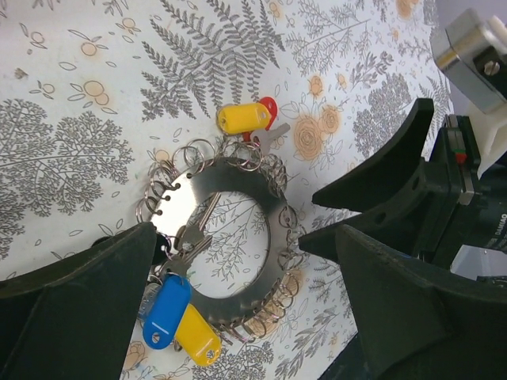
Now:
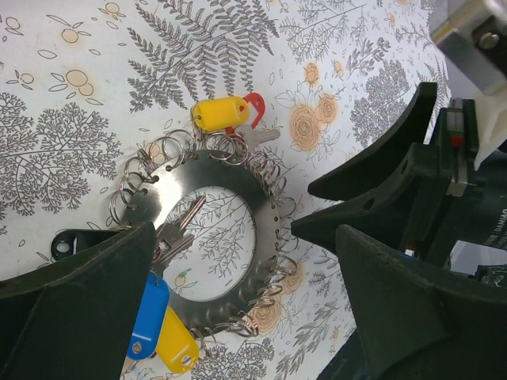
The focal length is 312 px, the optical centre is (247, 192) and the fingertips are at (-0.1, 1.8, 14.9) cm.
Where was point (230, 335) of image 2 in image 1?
[232, 337]
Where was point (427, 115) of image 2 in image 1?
[426, 128]
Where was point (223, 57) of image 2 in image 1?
[231, 69]
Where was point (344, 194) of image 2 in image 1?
[348, 202]
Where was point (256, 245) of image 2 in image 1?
[269, 245]
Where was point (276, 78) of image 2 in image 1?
[282, 90]
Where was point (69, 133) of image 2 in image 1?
[85, 140]
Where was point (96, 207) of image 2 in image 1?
[108, 209]
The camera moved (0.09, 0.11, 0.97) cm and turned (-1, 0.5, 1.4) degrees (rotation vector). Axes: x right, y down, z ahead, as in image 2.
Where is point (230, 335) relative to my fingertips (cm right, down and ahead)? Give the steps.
In image 1: (232, 337)
Lens distortion: small
Corrected for the turn = (232, 337) rotated by (1, -0.5, -1.4) degrees = (233, 331)
Shift in y = 331 - 335 = -4 px, too small to triangulate
Depth ~ 24.8 cm
Right of the camera = (x - centre x) * depth / focal length = (230 - 247) * 24.8 / 312 = -1.4 cm
Down from the camera = (y - centre y) * depth / focal length = (335 - 192) * 24.8 / 312 = 11.4 cm
From the fingertips = (right, down, depth) - fingertips = (-1.4, 11.4, 24.8) - (-0.1, 1.8, 14.9) = (-1.3, 9.6, 9.9) cm
If I closed now, would that point be between the fingertips? no
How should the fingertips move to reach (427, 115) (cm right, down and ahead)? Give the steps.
In image 1: (426, 128)
Lens distortion: small
Corrected for the turn = (426, 128) rotated by (1, -0.5, -1.4) degrees = (421, 118)
Shift in x = 421 - 427 = -6 px, too small to triangulate
Depth ~ 19.2 cm
Right of the camera = (x - centre x) * depth / focal length = (427 - 247) * 19.2 / 312 = 11.1 cm
Down from the camera = (y - centre y) * depth / focal length = (115 - 192) * 19.2 / 312 = -4.7 cm
From the fingertips = (right, down, depth) - fingertips = (11.1, -4.7, 19.2) - (-0.1, 1.8, 14.9) = (11.2, -6.5, 4.3) cm
If I closed now, would that point be between the fingertips? no
